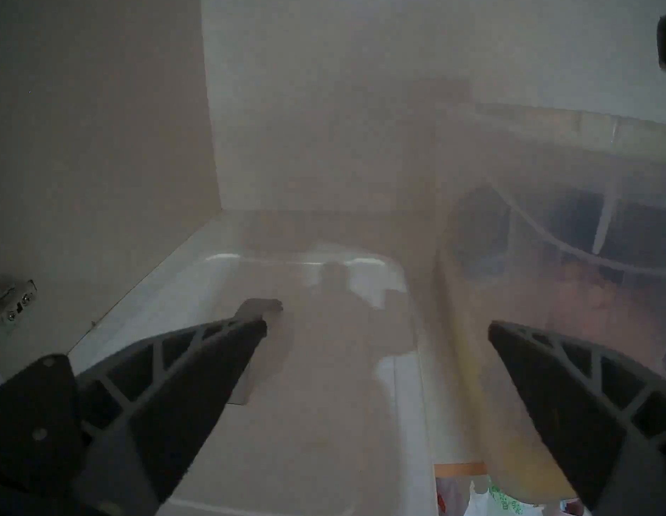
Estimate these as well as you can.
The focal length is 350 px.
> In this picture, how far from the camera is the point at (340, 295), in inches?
16.2 in
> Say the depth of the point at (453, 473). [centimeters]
23.5 cm
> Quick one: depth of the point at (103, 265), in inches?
15.6 in
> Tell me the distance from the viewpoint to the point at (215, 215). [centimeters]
68.6 cm
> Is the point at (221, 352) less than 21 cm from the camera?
Yes
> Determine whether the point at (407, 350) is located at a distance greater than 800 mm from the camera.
No
